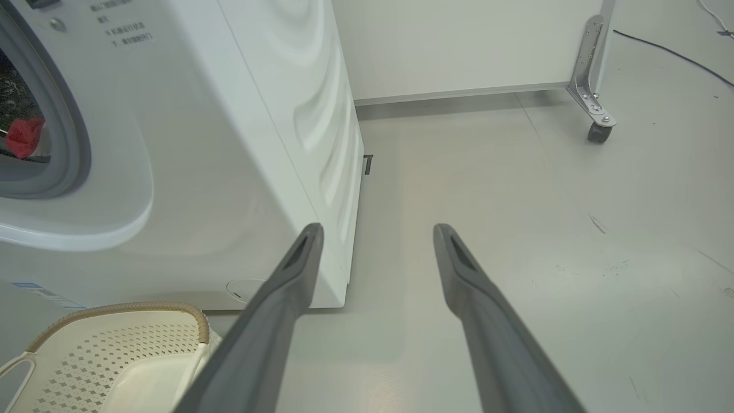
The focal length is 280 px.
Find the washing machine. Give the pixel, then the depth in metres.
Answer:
(229,144), 0.217 metres

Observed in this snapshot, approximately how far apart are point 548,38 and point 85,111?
84.6cm

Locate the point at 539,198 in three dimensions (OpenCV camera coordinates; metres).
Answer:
(0.354, -0.012, 0.567)

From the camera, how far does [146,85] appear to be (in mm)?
182

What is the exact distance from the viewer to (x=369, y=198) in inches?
25.42

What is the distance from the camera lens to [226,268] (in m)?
0.361

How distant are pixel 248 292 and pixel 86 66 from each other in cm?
31.9

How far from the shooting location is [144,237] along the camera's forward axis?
314 millimetres

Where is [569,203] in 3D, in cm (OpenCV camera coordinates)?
(40.1, -0.1, 54.6)

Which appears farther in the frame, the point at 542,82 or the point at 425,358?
the point at 542,82

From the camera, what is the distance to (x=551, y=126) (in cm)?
72.0

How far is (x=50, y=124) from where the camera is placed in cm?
22.4

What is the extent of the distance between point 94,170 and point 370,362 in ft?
1.332

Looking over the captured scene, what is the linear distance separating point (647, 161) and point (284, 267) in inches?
32.11

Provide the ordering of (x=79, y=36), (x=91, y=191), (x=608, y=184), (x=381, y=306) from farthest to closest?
1. (x=608, y=184)
2. (x=381, y=306)
3. (x=91, y=191)
4. (x=79, y=36)

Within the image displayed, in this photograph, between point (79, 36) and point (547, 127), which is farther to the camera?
point (547, 127)

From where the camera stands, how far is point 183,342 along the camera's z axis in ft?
1.368

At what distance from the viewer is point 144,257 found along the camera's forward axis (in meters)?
0.347
